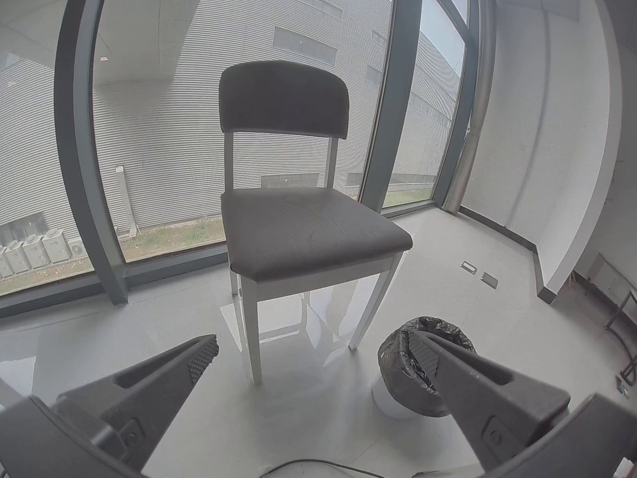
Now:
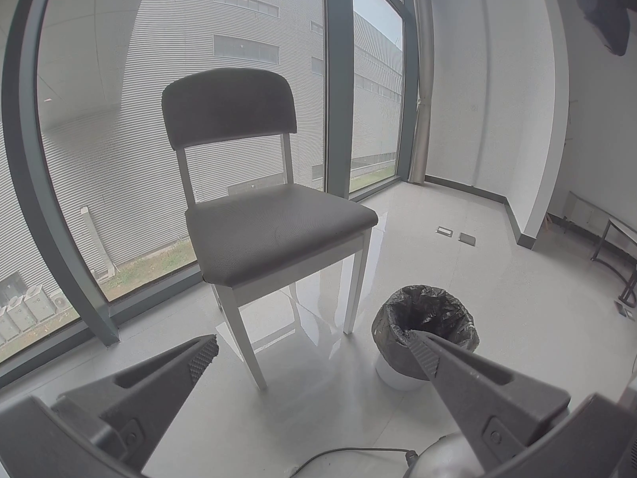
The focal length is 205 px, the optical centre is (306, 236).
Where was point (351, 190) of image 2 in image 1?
[385, 205]
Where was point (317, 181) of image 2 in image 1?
[351, 189]
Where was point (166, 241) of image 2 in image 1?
[191, 216]
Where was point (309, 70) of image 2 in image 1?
[366, 78]
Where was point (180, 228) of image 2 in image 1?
[208, 207]
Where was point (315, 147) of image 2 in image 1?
[355, 155]
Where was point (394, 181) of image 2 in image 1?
[428, 205]
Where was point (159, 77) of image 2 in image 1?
[214, 58]
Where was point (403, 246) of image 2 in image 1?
[424, 273]
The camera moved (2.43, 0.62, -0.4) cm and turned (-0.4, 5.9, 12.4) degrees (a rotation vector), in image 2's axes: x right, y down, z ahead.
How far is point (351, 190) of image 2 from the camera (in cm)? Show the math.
Match in image 1: (385, 205)
Lens distortion: small
Corrected for the turn = (385, 205) rotated by (0.4, -5.9, -12.4) degrees = (354, 191)
Disparity in x = 354 - 351 = 3 px, too small to triangulate
Estimated depth ≈ 176.2 cm
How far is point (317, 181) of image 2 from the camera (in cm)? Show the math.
Match in image 1: (351, 189)
Lens distortion: small
Corrected for the turn = (351, 189) rotated by (0.4, -5.9, -12.4) degrees = (318, 182)
Disparity in x = 318 - 317 = 1 px, too small to triangulate
Estimated depth ≈ 141.0 cm
